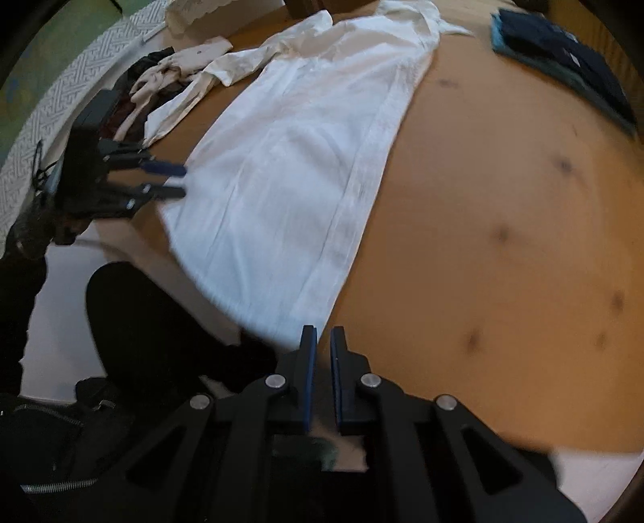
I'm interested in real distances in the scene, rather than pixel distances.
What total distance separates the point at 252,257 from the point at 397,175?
0.141 m

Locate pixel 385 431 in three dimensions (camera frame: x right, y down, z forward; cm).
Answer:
(1.7, 4.3, 5.3)

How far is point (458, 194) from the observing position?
0.565 feet

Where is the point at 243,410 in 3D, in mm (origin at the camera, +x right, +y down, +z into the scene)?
(-23, 42, 60)

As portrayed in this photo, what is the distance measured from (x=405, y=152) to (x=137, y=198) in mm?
252

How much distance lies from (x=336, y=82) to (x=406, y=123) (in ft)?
0.370

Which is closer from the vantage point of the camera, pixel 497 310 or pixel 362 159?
pixel 497 310

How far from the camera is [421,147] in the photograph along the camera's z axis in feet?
0.643

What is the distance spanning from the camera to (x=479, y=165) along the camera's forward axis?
0.569 ft

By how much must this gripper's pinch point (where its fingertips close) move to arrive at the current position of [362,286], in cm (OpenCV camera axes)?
(2.8, -2.3, 4.4)

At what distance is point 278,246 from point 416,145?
156 millimetres

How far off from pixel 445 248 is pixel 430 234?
1.6 centimetres

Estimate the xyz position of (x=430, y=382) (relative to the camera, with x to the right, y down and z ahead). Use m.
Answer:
(0.071, 0.076, 0.139)

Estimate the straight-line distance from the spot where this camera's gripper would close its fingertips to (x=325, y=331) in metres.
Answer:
0.041

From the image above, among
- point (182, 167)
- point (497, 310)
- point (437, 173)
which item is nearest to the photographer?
point (497, 310)

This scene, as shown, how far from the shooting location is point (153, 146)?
1.211 feet

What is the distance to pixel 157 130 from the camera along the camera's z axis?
1.114 feet

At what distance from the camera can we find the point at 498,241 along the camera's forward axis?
0.151 meters

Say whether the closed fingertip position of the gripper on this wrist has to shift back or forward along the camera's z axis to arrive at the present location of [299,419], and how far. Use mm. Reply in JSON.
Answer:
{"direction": "back", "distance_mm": 66}

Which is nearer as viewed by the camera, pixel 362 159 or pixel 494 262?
pixel 494 262

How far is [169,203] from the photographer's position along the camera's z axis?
0.242 metres

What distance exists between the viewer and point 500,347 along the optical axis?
0.426 ft

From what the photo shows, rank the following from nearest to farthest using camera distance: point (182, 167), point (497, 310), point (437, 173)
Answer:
point (497, 310), point (437, 173), point (182, 167)

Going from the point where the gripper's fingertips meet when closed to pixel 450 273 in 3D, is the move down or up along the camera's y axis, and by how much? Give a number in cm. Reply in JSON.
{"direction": "up", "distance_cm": 3.1}

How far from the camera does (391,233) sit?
0.179 meters
